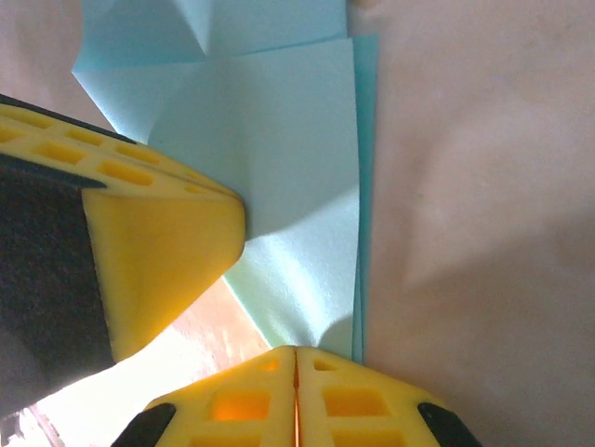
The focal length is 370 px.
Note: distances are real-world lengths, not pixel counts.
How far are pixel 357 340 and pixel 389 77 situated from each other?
2.18 inches

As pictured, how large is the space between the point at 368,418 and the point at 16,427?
0.36 metres

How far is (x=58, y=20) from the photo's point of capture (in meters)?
0.13

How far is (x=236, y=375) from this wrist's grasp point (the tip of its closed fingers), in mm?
24

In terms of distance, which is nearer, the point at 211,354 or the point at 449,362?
the point at 449,362

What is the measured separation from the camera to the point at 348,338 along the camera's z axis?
84mm

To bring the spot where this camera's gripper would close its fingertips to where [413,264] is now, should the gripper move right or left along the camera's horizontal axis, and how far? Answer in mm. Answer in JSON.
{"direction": "right", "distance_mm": 22}

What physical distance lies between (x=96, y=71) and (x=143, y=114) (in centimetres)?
2.7

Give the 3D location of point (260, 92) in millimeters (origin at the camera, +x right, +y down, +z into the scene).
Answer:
(-8, -31, 84)

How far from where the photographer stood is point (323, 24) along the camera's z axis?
0.236ft

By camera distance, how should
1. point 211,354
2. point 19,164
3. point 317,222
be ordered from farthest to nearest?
point 211,354 > point 317,222 > point 19,164

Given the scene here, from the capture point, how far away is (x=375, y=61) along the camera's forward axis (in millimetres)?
68

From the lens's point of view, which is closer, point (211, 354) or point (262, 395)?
point (262, 395)

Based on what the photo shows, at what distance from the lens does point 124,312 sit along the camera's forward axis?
6.9 cm

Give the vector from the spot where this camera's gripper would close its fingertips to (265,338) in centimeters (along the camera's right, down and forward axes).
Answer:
(-1.0, -0.5, 0.7)

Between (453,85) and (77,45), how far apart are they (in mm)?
127

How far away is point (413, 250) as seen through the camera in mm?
71

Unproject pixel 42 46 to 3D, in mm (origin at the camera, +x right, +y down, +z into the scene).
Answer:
(-99, -70, 140)

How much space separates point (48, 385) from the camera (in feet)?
0.22

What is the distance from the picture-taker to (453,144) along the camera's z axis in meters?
0.06

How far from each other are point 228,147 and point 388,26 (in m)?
0.05

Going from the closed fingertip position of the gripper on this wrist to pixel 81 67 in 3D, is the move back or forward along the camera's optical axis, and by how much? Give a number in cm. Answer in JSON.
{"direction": "forward", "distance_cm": 2.9}

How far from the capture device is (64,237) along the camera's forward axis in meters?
0.06

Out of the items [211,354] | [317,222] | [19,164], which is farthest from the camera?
[211,354]

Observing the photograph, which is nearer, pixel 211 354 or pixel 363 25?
pixel 363 25

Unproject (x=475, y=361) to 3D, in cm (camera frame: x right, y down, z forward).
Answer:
(3.4, 2.5, 6.8)

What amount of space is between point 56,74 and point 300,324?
0.436ft
